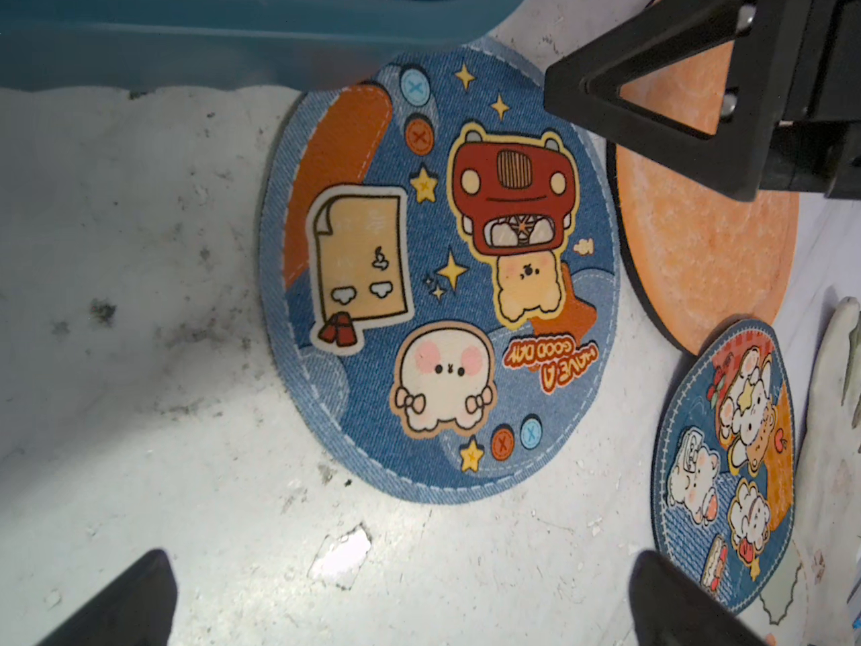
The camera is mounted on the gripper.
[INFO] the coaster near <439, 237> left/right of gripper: right
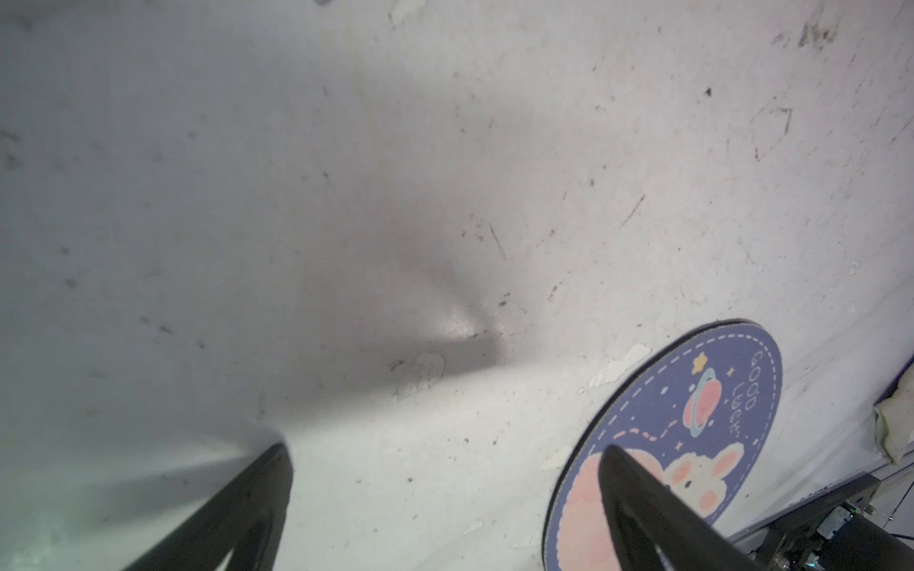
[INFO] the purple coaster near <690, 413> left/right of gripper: right
